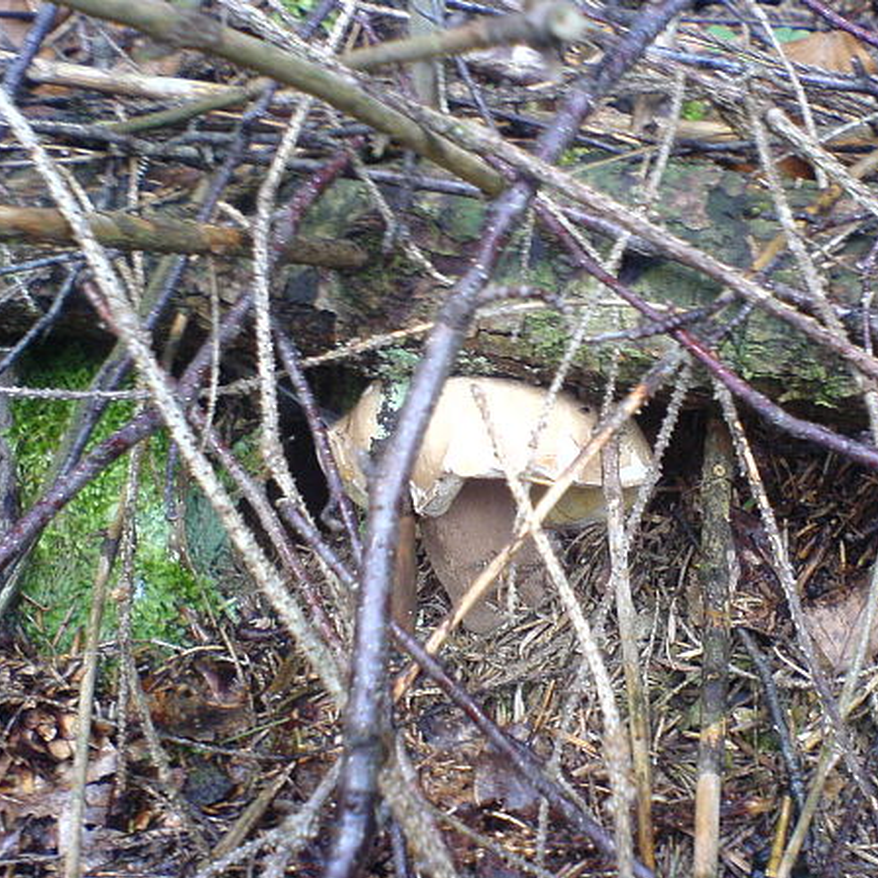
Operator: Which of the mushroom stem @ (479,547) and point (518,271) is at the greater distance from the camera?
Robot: mushroom stem @ (479,547)
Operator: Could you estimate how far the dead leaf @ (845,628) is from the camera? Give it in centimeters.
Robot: 43.8
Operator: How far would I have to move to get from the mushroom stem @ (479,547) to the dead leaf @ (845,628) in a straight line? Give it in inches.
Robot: 5.8
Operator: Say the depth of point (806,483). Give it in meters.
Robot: 0.446
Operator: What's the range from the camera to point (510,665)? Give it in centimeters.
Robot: 46.2
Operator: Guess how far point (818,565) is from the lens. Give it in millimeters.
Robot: 449
